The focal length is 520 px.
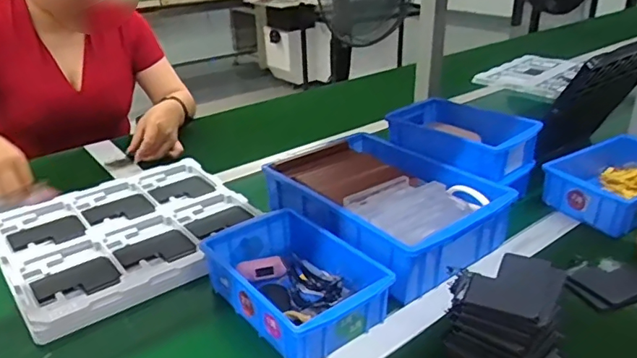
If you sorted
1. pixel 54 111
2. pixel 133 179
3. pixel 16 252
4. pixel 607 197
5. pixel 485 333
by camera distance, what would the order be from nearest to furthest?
1. pixel 485 333
2. pixel 16 252
3. pixel 607 197
4. pixel 133 179
5. pixel 54 111

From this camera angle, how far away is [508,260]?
0.529m

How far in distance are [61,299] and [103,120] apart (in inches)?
24.88

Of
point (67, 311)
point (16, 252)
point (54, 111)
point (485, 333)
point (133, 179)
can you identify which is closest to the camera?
point (485, 333)

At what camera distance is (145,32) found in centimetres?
114.8

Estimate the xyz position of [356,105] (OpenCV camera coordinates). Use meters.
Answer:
(0.094, -0.183, 1.298)

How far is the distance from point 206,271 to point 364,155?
32.7 cm

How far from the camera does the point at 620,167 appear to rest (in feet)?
3.074

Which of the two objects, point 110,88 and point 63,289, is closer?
point 63,289

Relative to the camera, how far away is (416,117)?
36.23 inches

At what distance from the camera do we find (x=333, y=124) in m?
1.353

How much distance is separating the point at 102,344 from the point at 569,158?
2.679ft

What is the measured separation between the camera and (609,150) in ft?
3.054

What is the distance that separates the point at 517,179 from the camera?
81.0cm

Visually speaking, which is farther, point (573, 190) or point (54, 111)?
point (54, 111)

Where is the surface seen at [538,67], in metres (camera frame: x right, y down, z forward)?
(0.726, -0.368, 1.727)

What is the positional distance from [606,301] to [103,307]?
574 mm

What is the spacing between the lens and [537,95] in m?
1.465

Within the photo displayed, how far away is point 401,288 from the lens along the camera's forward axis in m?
0.602

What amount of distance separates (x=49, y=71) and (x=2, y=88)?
0.295ft

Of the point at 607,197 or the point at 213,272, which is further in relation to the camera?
the point at 607,197

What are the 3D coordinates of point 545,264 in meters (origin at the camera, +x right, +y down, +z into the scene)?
(0.225, 0.085, 0.516)

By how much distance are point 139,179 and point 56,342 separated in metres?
0.338
